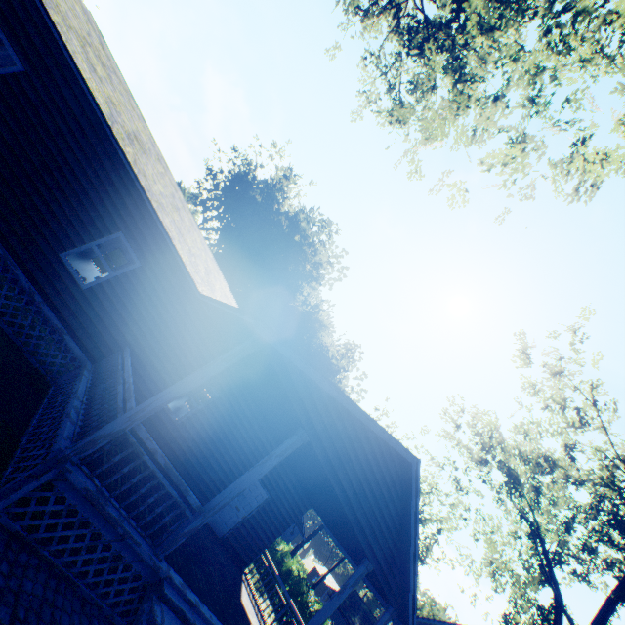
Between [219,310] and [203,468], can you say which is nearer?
[219,310]

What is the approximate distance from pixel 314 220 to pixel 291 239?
13.6 m

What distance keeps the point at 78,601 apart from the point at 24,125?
995 centimetres

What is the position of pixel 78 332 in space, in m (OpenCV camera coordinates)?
(-6.45, 0.55, 8.62)

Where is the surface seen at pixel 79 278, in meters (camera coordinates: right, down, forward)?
(-6.34, -0.92, 8.50)

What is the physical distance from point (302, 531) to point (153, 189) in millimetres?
51251

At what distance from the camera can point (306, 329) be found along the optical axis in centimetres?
4225

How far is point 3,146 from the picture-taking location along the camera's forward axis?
24.2 ft

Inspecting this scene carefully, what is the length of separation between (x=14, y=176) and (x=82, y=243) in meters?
1.96

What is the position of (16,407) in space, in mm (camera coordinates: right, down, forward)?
(-6083, 1954, 6414)

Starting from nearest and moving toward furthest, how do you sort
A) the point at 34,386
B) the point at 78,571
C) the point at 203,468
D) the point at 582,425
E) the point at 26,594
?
the point at 26,594 < the point at 78,571 < the point at 34,386 < the point at 203,468 < the point at 582,425

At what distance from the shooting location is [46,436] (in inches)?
225

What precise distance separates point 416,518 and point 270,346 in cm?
659

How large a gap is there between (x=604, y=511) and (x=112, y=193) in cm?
2484

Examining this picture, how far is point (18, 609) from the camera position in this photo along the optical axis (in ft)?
12.8

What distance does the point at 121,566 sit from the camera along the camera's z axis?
538 cm

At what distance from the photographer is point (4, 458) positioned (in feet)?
17.0

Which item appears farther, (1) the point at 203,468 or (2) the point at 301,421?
(1) the point at 203,468

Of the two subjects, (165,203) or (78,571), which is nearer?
(78,571)

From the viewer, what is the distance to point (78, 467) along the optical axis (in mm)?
4805

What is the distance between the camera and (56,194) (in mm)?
7984

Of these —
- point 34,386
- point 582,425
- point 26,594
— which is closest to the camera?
point 26,594

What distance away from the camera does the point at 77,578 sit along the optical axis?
5.08 m
